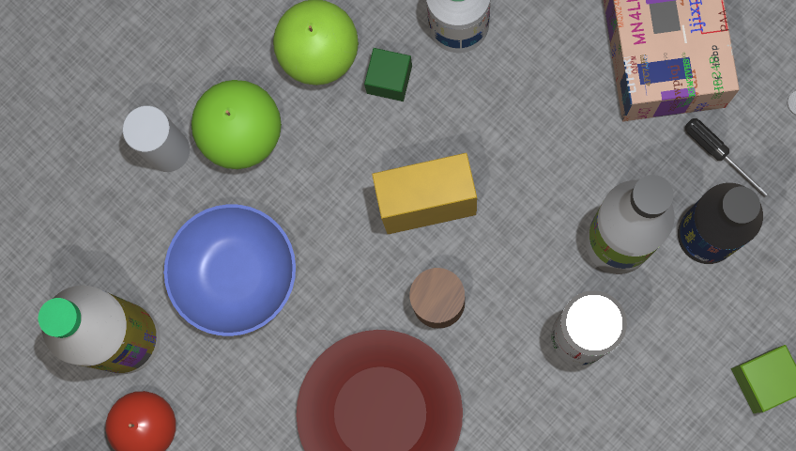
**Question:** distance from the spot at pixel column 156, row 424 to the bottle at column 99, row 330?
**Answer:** 14 cm

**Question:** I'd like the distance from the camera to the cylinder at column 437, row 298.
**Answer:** 115 cm

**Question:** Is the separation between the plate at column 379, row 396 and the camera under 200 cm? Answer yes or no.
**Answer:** Yes

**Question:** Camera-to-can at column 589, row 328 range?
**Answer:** 107 cm

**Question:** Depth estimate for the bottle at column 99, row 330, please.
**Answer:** 106 cm

